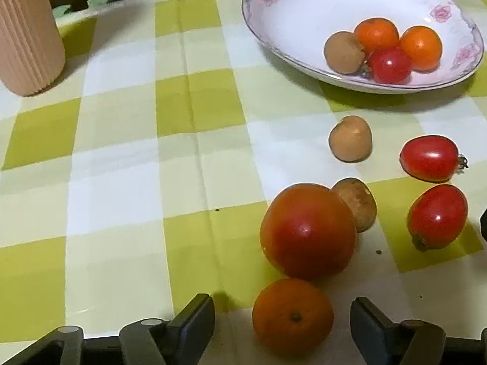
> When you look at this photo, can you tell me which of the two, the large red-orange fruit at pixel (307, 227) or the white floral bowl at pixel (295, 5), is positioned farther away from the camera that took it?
white floral bowl
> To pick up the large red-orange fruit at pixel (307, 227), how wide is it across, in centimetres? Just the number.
4.1
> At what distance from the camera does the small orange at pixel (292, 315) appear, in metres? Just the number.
0.148
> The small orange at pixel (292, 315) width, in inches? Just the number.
1.3
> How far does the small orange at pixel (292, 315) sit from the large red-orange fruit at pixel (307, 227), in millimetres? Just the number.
35
